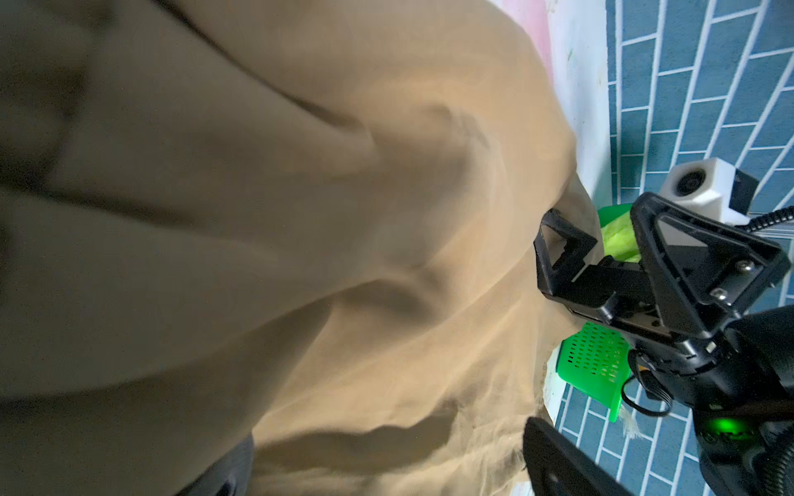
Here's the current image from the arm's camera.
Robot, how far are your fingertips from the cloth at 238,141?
94 mm

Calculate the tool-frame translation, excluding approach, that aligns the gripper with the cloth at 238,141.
40 mm to the left and 82 mm up

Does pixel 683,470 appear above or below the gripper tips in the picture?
below

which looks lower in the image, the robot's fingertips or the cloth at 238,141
the robot's fingertips

